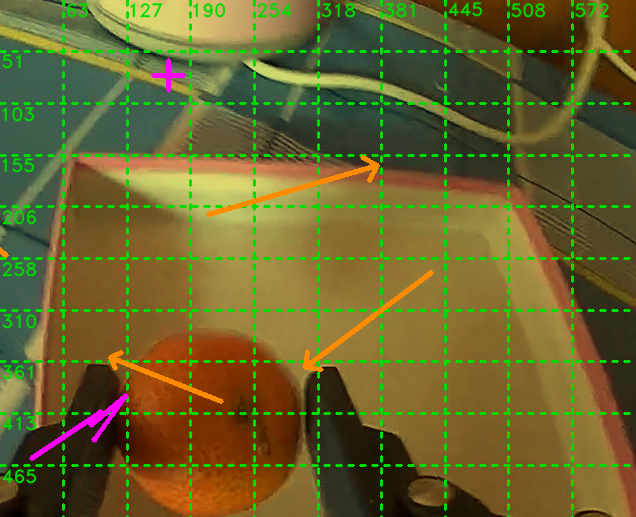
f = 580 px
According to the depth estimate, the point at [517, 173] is 0.308 m from the camera.
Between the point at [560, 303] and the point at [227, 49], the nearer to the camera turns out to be the point at [560, 303].
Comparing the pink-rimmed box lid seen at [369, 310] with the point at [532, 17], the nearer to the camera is the pink-rimmed box lid seen at [369, 310].
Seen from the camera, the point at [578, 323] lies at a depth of 0.210 m.
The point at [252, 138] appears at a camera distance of 0.256 m.
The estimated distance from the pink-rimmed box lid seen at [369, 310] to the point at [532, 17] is 0.328 m.
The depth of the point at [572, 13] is 0.402 m.
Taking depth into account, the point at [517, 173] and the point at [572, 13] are 0.199 m apart.
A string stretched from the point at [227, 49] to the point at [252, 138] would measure 0.058 m.
